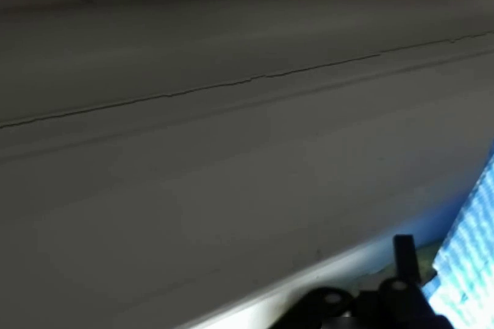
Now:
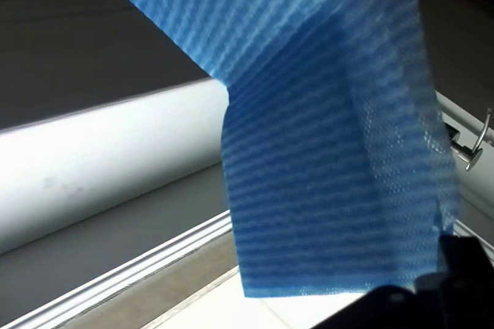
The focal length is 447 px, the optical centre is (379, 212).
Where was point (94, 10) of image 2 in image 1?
[481, 51]
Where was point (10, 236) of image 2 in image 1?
hidden
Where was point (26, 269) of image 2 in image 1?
hidden
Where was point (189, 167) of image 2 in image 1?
out of view
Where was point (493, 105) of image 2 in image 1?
out of view
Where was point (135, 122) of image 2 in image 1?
out of view
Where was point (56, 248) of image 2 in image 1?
out of view
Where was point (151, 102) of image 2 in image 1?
out of view
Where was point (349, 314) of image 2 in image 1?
on the gripper
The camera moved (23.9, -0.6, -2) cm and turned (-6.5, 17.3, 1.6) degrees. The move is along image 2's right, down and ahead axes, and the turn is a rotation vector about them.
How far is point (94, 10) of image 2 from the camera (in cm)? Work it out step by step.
In image 1: (481, 51)
Lens distortion: small
Corrected for the turn = (481, 51) rotated by (6.5, -17.3, -1.6) degrees = (340, -6)
Shift in x = 340 - 94 = 246 px
Pixels from centre = 340 - 379 = -39 px
Depth = (focal length * move right - pixels from centre * move ahead) / shift = (447 * 23.9 - (-39) * (-2)) / 246 = (10683.3 - 78) / 246 = 10605.3 / 246 = 43.1 cm
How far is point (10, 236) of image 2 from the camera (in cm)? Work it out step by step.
In image 1: hidden, so can't triangulate
Depth ≈ 32.1 cm
